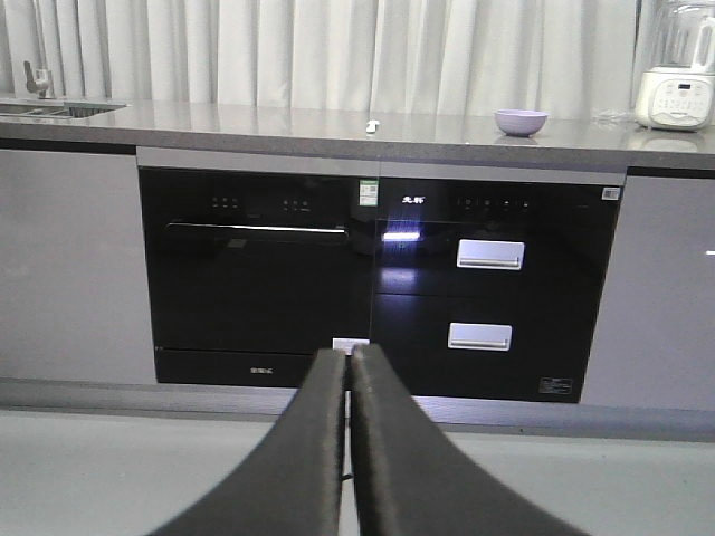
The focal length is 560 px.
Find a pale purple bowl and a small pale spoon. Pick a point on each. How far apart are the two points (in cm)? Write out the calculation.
Pale purple bowl: at (522, 122), depth ≈ 138.4 cm
Small pale spoon: at (371, 125), depth ≈ 147.4 cm
Gap across the image ≈ 36.8 cm
Depth gap = 147.4 − 138.4 = 9.0 cm
Total distance = √(gap across the image² + depth gap²) = √(36.8² + 9.0²) = 37.9 cm
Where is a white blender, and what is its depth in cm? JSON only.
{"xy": [676, 91], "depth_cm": 160.0}
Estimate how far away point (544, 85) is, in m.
1.88
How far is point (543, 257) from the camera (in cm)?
140.4
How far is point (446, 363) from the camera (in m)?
1.52
